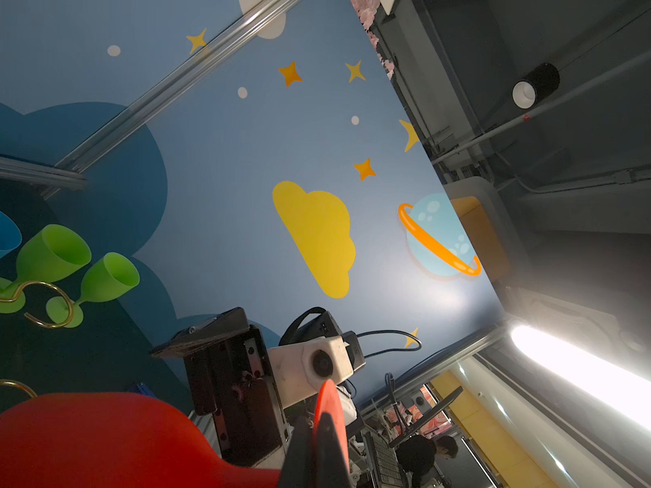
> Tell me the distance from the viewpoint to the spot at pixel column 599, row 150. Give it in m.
About 2.510 m.
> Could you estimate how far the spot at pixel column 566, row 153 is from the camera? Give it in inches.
About 109.6 in from the camera.
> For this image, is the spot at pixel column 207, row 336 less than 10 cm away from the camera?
no
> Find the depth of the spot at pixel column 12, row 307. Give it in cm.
47.9 cm from the camera.
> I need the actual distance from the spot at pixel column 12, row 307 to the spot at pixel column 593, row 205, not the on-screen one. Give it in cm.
It's about 311.5 cm.
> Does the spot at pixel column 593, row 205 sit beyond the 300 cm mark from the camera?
no
